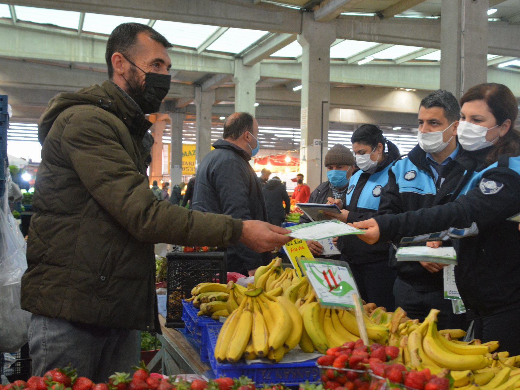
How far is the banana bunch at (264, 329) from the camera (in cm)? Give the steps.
Edges: (221, 327), (302, 327)
True span ≈ 27.9 cm
Span in the image = 302 - 221 = 81 px
Focal length ≈ 550 px
Distance from the camera = focal length · true span / span in the image = 550 · 27.9 / 81 = 189.4 cm
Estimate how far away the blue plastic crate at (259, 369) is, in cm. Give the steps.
Edges: (207, 347), (319, 380)
True span ≈ 38.8 cm
Span in the image = √((319 - 207)² + (380 - 347)²) = 117 px
Distance from the camera = focal length · true span / span in the image = 550 · 38.8 / 117 = 182.4 cm
